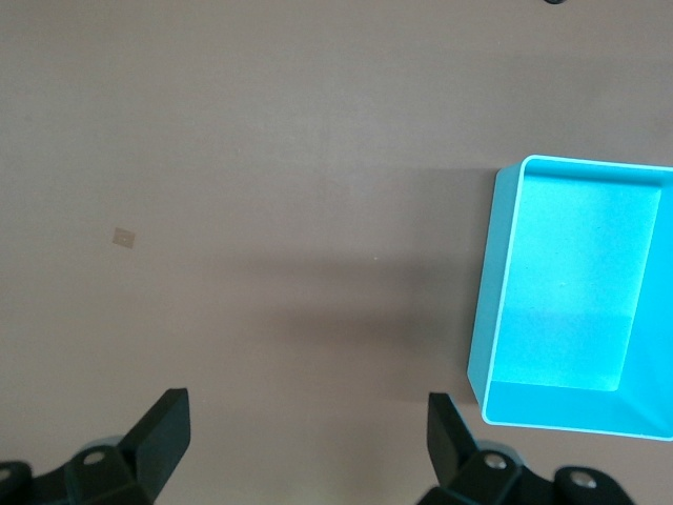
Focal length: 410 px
[request] Which one is farther, camera-wise: the spot at (49, 119) or the spot at (528, 481)?
[reply] the spot at (49, 119)
[request] If I'm looking through this camera, how far away is the spot at (645, 177)? Round it.
[reply] 0.48m
[request] How far does the spot at (253, 110) lie from the point of view of this shot? Round it.
[reply] 0.53m
[request] Could you estimate how far the spot at (287, 215) is from the camera? Round it.
[reply] 0.56m
